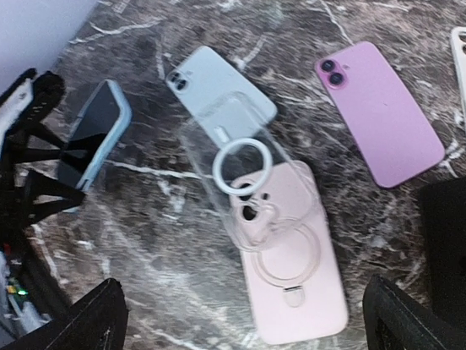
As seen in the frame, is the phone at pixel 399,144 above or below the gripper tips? above
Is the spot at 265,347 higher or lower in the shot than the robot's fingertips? lower
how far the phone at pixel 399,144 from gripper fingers 195 mm
